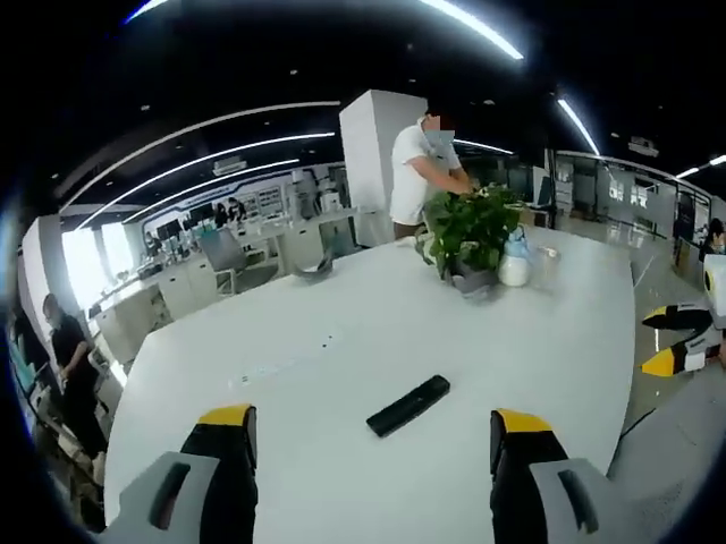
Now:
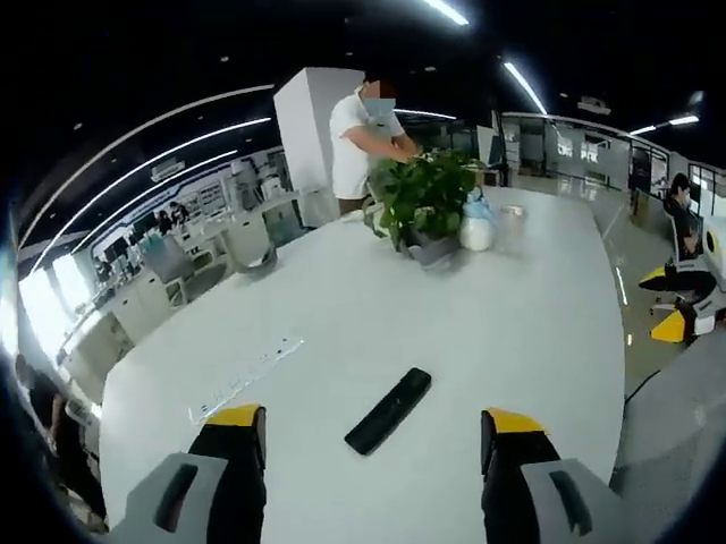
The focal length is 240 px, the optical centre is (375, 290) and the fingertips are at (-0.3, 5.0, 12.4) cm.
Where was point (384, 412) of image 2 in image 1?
[405, 404]
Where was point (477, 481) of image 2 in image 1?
[485, 480]
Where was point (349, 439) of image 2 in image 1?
[371, 421]
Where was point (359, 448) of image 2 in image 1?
[378, 430]
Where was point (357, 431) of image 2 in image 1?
[379, 416]
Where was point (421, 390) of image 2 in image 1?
[440, 393]
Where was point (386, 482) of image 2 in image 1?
[395, 462]
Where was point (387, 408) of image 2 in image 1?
[408, 402]
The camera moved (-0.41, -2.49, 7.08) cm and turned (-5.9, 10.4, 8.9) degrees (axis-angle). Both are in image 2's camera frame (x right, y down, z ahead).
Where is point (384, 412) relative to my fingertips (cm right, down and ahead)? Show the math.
Same point in image 1: (405, 404)
Lens distortion: small
With the camera's turn undone = (405, 404) rotated by (5.9, -10.4, -8.9) degrees = (376, 372)
Parallax in y = 372 - 412 = -40 px
Pixels from centre = 372 - 290 = 82 px
Depth = (focal length * move down - pixels from centre * move ahead) / parallax = (240 * (-2.49) - 82 * 7.08) / (-40) = (-597.6 - 580.56) / (-40) = -1178.16 / (-40) = 29.5 cm
Right of the camera ~ 1.2 cm
Down from the camera ~ 16.4 cm
From the fingertips = (right, down, depth) - fingertips = (1.2, 16.4, 29.5) - (-0.3, 5.0, 12.4) = (1.5, 11.4, 17.1) cm
If I closed now, would that point be between the fingertips? no
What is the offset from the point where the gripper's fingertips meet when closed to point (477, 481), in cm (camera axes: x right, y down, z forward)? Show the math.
Same point in image 1: (485, 480)
Lens distortion: too large to triangulate
Depth ~ 19.2 cm
Right of the camera ~ 11.7 cm
Down from the camera ~ 21.9 cm
From the fingertips = (right, down, depth) - fingertips = (11.7, 21.9, 19.2) - (-0.3, 5.0, 12.4) = (12.0, 16.9, 6.8) cm
If I closed now, would that point be between the fingertips? no
